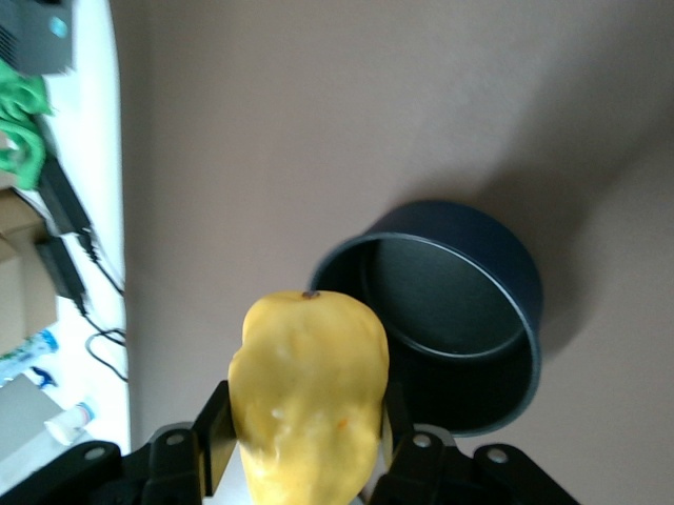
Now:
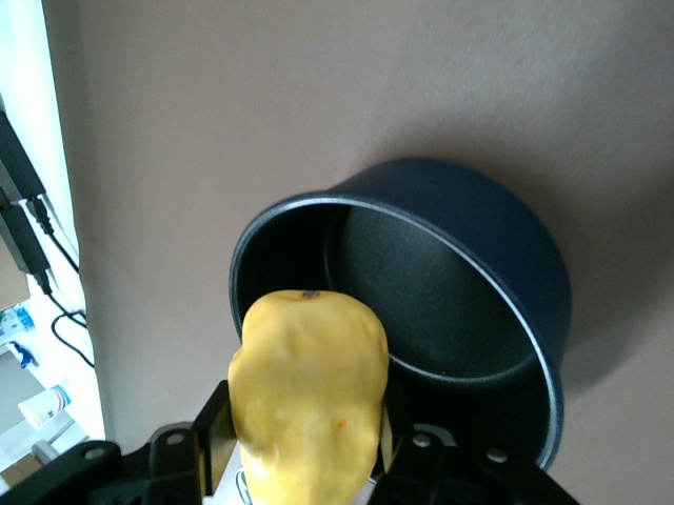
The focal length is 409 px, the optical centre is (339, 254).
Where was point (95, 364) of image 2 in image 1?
[127, 376]
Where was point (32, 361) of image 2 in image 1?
[51, 382]
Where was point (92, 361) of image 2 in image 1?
[123, 374]
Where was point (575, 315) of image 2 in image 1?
[545, 302]
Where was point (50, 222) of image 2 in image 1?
[94, 251]
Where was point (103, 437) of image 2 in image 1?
[127, 447]
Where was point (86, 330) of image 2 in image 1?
[121, 346]
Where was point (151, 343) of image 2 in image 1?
[191, 352]
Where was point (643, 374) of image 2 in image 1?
[592, 338]
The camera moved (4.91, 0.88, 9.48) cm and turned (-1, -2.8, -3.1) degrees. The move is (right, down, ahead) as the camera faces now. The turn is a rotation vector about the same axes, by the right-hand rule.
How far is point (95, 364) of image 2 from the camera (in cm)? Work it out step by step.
Match in image 1: (127, 376)
Lens distortion: small
With the camera's turn undone = (127, 376) rotated by (1, 2.8, 3.1) degrees = (147, 355)
Shift in x = 147 - 95 = 52 px
Pixels from centre = 147 - 339 = -192 px
Depth = (focal length * move right - pixels from centre * move ahead) / shift = (409 * 4.91 - (-192) * 9.48) / 52 = (2008.19 - (-1820.16)) / 52 = 3828.35 / 52 = 73.6 cm
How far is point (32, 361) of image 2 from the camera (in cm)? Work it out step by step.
Match in image 1: (51, 382)
Lens distortion: small
With the camera's turn undone = (51, 382) rotated by (1, 2.8, 3.1) degrees = (75, 356)
Shift in x = 75 - 32 = 43 px
Pixels from centre = 75 - 339 = -264 px
Depth = (focal length * move right - pixels from centre * move ahead) / shift = (409 * 4.91 - (-264) * 9.48) / 43 = (2008.19 - (-2502.72)) / 43 = 4510.91 / 43 = 104.9 cm
